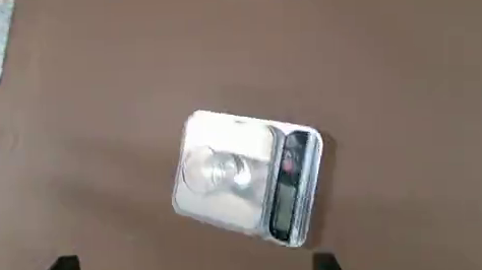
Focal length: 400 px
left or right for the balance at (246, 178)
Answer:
right
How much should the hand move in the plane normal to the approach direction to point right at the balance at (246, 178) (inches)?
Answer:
1.5 inches to the right / 2.5 inches down
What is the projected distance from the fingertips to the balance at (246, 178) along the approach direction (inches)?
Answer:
13.6 inches
